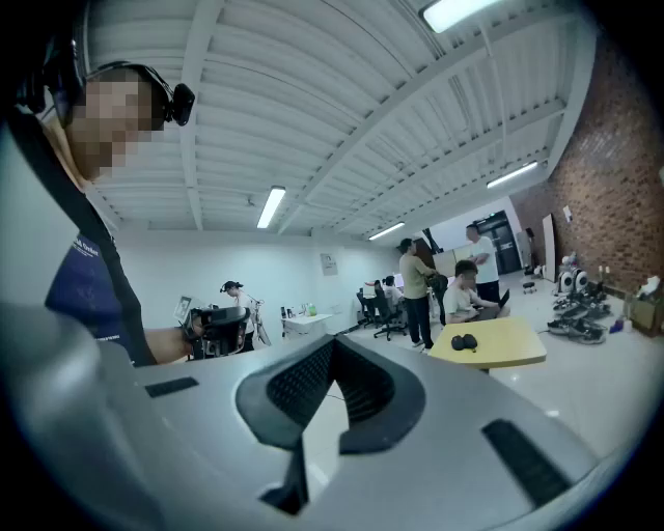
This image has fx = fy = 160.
[request] i need the depth for the surface at [406, 259]
I need it in feet. No need to be exact. Number only.
[reply] 7
[request] What's the distance from my viewpoint to the case at [465, 340] (feet)? No need to be exact. Number only.
[reply] 2
[request] What is the direct line distance between the case at [465, 340] and the surface at [203, 211] (feet)? No need to be exact. Number only.
[reply] 13
[request] Which is farther from the spot the photo was taken from, the surface at [213, 213] or the surface at [374, 131]?
[reply] surface at [213, 213]
[request] Roughly how far is the surface at [273, 211] from the surface at [425, 273] in the actual scene (feet)? No need to be exact. Number only.
[reply] 8
[request] Estimate how far from the lens the surface at [203, 211] is. I need it in feet. No need to be exact. Number only.
[reply] 8
[request] Would you say the surface at [273, 211] is behind the surface at [223, 231], depth-wise, from the camera's view?
[reply] No
